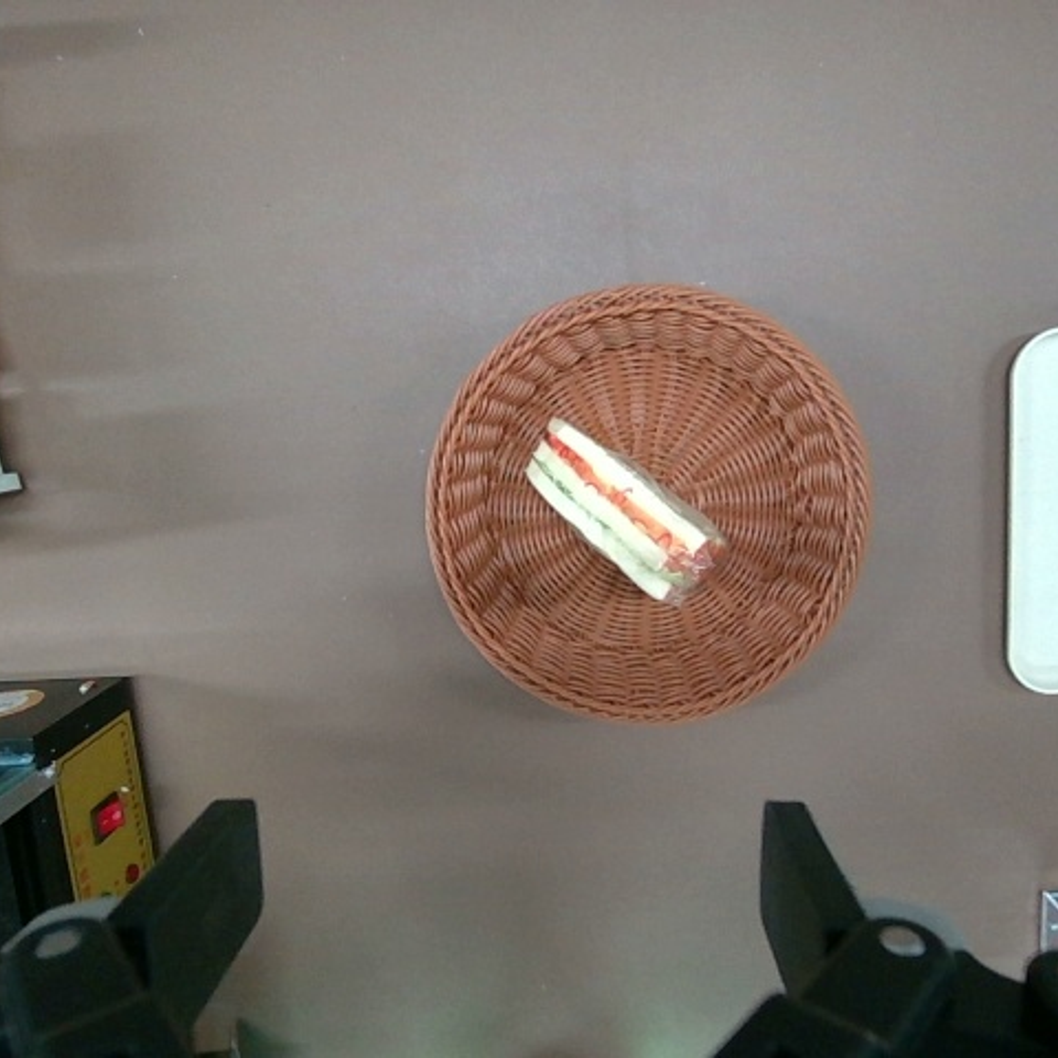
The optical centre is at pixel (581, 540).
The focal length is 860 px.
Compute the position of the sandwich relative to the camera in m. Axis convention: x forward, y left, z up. (0.519, -0.026, 0.017)
